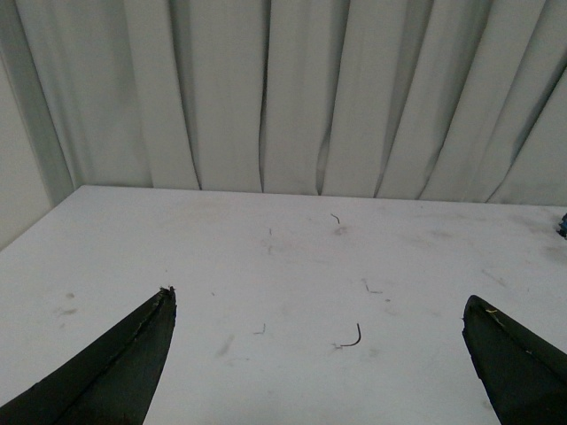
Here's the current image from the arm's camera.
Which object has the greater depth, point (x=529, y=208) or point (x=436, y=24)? point (x=529, y=208)
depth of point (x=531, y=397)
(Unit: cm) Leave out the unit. 7.6
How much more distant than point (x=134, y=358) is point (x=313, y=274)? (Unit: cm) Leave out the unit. 43.5
